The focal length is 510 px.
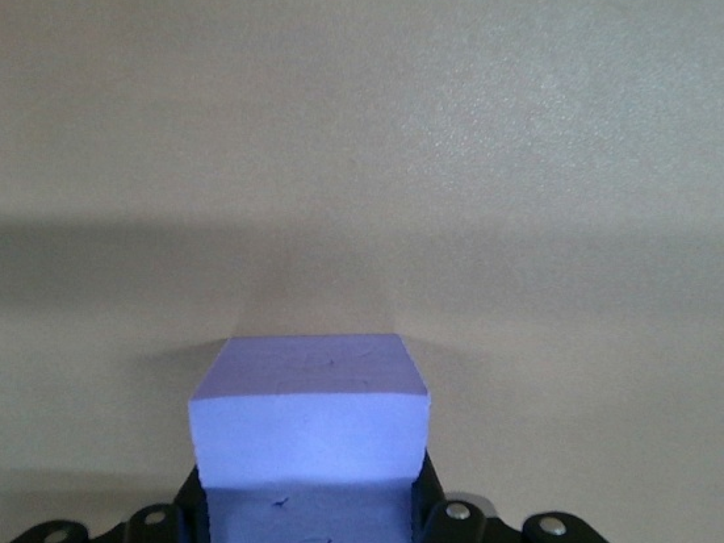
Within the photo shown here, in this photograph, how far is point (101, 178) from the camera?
165mm

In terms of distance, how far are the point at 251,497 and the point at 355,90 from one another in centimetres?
12.5

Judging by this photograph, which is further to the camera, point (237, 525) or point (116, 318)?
point (116, 318)

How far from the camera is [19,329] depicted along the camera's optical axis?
17.1cm

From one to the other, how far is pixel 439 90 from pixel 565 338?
9.9 centimetres

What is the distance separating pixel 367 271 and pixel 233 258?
0.046 meters

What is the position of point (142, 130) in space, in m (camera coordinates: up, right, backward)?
(0.046, -0.071, -0.164)

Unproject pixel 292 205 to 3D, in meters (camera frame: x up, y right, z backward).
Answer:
(0.022, -0.023, -0.170)

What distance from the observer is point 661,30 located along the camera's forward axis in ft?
0.557

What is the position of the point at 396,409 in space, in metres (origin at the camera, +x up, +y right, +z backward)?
(-0.033, 0.008, -0.121)

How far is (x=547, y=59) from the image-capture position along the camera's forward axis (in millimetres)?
169

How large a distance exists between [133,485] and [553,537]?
14.9cm

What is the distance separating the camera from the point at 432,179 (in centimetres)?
17.3

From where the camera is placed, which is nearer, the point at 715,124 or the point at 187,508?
the point at 187,508

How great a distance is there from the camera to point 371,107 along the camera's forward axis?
0.549ft

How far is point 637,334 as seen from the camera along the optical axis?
0.188 metres

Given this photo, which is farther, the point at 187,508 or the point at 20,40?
the point at 20,40

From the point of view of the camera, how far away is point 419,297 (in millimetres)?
179

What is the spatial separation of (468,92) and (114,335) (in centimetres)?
14.5

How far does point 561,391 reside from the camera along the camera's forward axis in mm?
189

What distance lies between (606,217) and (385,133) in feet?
0.272
